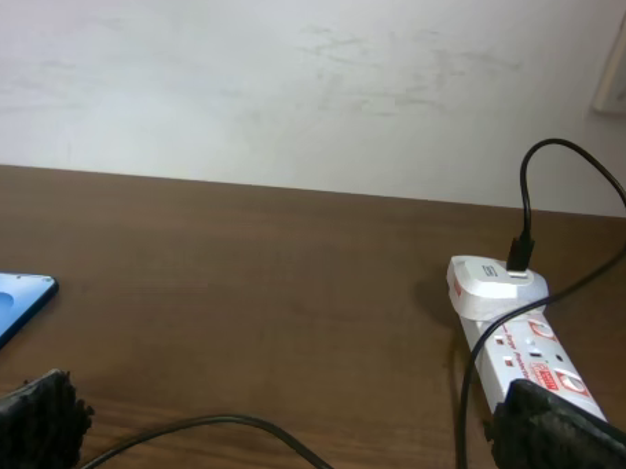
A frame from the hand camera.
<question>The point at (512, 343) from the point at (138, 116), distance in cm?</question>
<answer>Best guess: 52.1 centimeters.</answer>
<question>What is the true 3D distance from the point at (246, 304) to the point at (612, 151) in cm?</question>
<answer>It comes to 51.9 centimeters.</answer>
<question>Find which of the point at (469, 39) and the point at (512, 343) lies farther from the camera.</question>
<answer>the point at (469, 39)</answer>
